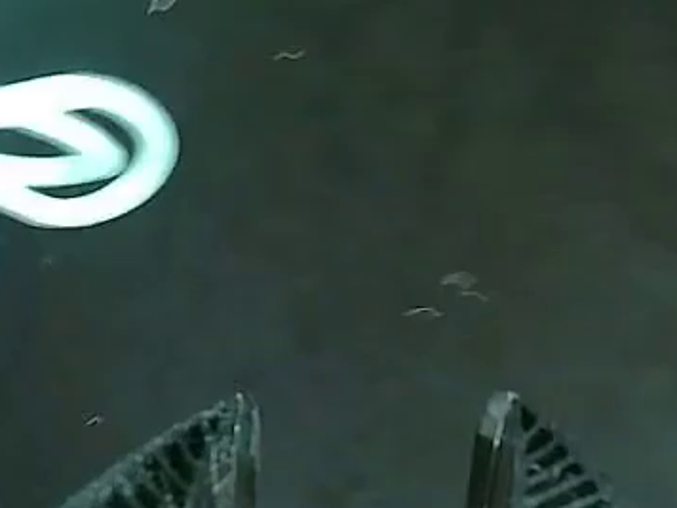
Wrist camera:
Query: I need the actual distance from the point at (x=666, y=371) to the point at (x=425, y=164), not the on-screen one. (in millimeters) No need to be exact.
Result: 97 millimeters
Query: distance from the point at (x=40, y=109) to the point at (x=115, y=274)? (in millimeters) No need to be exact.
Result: 49 millimeters
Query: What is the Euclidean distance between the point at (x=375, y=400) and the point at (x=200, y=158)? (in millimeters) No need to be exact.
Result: 86 millimeters
